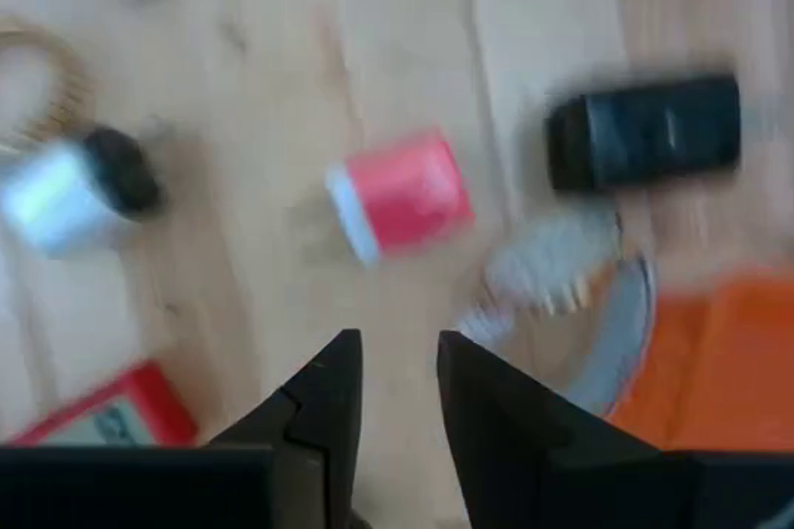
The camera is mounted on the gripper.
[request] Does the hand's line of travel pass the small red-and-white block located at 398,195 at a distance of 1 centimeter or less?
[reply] Nope
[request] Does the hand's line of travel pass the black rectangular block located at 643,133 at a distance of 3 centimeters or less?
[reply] Nope
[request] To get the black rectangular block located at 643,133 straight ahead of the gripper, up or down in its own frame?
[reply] Up
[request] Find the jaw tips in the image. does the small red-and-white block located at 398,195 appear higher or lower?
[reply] Higher
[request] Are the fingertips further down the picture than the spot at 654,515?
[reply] Nope
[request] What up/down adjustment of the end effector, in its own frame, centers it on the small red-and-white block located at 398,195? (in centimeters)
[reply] Up: 3 centimeters
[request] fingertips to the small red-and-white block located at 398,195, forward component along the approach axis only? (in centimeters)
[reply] 3 centimeters
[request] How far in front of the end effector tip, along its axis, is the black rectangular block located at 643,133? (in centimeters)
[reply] 3 centimeters
